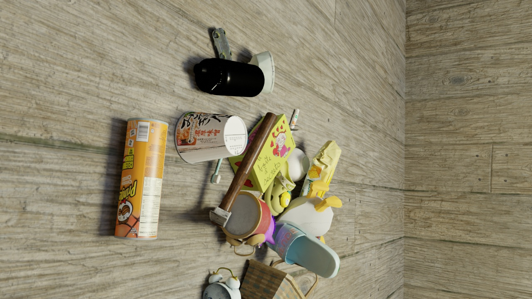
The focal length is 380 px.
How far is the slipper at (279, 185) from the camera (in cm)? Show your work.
Edges: (286, 161), (274, 216)
Real size across the view ≈ 17.0 cm
Apparent size = √((286 - 274)² + (216 - 161)²) = 56 px
Depth = focal length · real size / apparent size = 380 · 17.0 / 56 = 115.4 cm
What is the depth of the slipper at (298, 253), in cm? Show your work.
Edges: (272, 234), (338, 270)
Real size across the view ≈ 20.8 cm
Apparent size = √((338 - 272)² + (270 - 234)²) = 75 px
Depth = focal length · real size / apparent size = 380 · 20.8 / 75 = 105.4 cm
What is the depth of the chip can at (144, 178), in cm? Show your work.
Edges: (147, 118), (135, 239)
Real size across the view ≈ 22.4 cm
Apparent size = √((147 - 135)² + (239 - 118)²) = 122 px
Depth = focal length · real size / apparent size = 380 · 22.4 / 122 = 69.8 cm
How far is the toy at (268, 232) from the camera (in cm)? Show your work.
Edges: (272, 216), (258, 247)
Real size across the view ≈ 9.5 cm
Apparent size = √((272 - 258)² + (247 - 216)²) = 34 px
Depth = focal length · real size / apparent size = 380 · 9.5 / 34 = 106.2 cm
